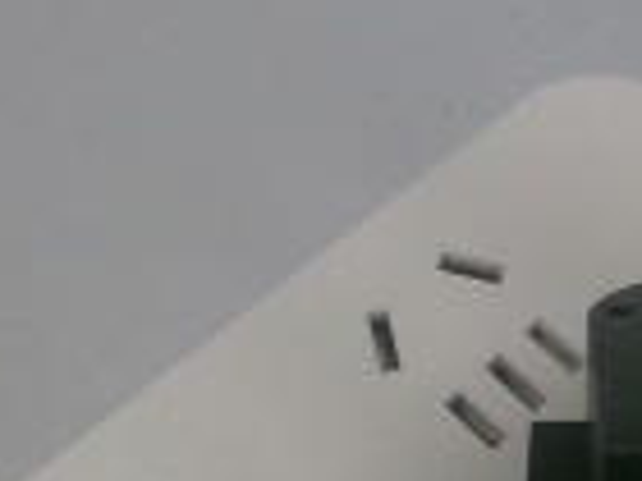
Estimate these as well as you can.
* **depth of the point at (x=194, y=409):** 113 mm
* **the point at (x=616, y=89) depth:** 130 mm
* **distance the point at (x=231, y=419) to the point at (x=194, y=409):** 4 mm
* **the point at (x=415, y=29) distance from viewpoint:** 181 mm
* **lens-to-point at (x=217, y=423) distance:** 112 mm
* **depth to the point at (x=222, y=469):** 109 mm
